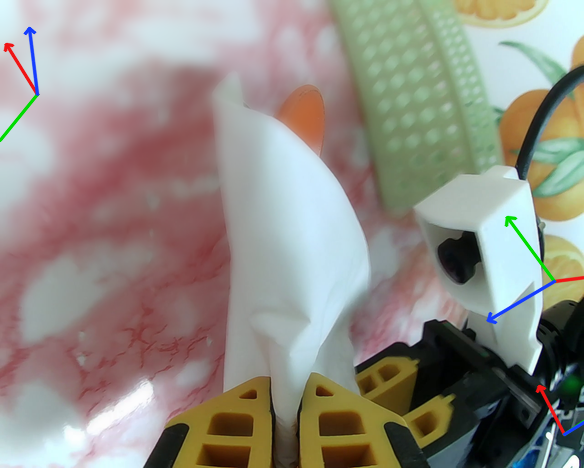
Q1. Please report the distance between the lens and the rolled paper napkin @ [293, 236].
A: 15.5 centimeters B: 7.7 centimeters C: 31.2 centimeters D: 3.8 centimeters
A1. B

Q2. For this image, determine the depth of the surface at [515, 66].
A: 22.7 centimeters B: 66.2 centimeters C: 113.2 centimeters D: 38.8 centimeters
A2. D

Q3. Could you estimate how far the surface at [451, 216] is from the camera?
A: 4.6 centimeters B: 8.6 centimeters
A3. B

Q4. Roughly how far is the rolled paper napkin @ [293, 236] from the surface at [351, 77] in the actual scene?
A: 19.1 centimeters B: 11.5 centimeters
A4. A

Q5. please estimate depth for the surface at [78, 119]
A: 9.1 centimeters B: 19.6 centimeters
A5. A

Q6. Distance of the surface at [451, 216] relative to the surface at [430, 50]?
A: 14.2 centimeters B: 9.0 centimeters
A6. A

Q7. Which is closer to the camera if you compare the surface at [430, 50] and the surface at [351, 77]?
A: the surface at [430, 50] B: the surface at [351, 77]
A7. A

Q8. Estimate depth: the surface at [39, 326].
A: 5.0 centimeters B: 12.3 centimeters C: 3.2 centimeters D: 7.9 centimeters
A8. D

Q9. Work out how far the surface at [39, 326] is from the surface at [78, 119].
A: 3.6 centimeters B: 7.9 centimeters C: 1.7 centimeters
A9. B

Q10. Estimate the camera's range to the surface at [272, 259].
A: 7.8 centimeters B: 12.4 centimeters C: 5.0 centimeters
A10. A

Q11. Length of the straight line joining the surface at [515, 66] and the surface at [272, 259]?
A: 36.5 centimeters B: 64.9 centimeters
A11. B

